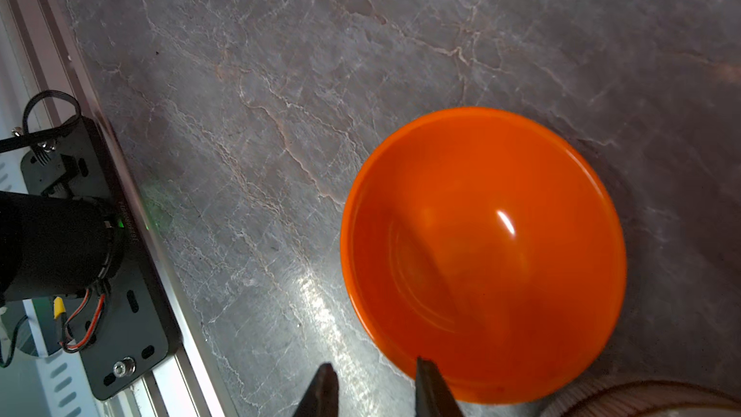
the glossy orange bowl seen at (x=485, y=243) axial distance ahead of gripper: 77mm
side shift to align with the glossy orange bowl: 57mm to the right
